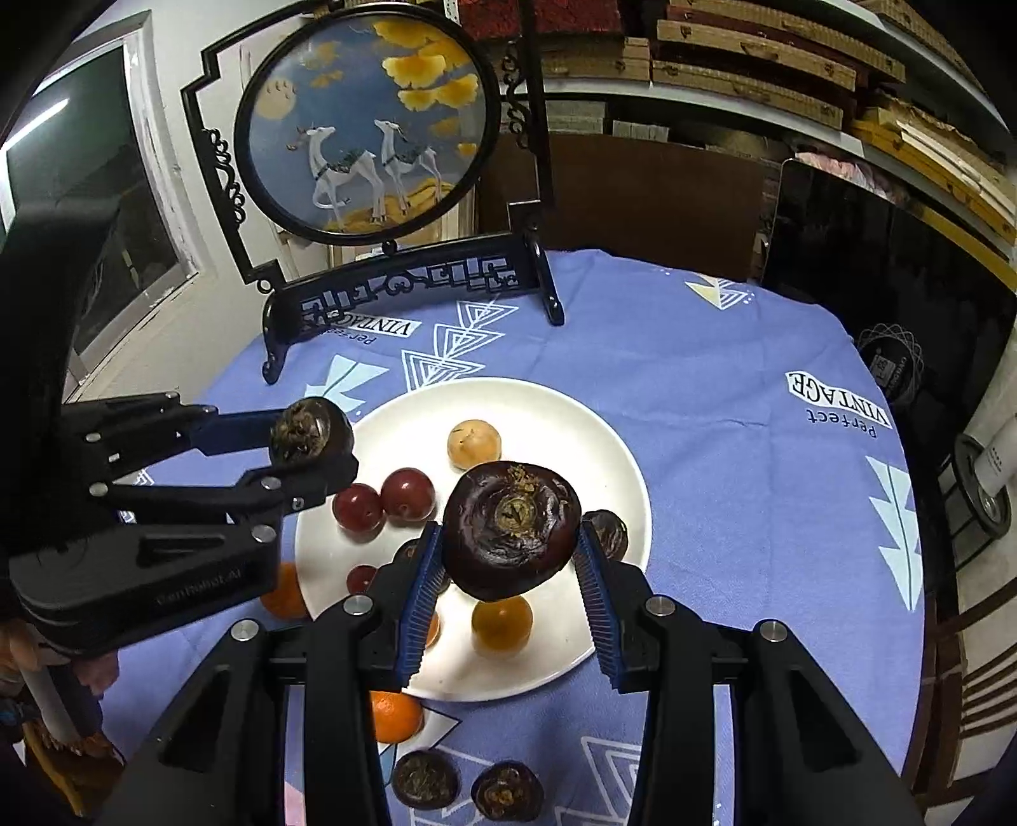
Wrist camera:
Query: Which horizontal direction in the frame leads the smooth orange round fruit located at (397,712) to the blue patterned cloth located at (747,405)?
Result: right
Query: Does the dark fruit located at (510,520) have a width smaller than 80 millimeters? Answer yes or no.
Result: yes
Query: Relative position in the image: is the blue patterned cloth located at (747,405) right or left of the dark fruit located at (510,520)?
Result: right
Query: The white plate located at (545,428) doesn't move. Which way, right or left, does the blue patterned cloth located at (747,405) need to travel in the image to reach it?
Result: left
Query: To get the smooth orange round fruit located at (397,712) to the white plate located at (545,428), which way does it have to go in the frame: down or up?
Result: up
